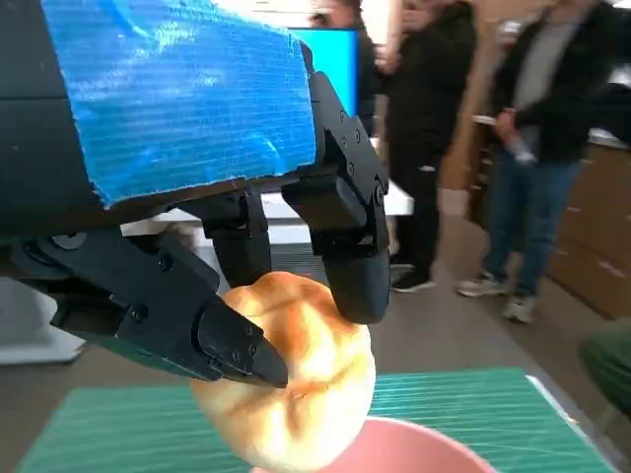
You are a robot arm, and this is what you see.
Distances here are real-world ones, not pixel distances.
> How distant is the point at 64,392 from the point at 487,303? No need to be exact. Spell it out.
Two hundred centimetres.
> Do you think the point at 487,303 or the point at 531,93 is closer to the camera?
The point at 531,93.
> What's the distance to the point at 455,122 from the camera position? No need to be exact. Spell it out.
One hundred seventy-seven centimetres.
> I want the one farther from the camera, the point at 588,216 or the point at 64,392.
The point at 588,216.
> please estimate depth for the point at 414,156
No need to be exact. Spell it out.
One hundred eighty-two centimetres.
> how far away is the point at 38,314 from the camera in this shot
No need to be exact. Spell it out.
One hundred fifty-two centimetres.
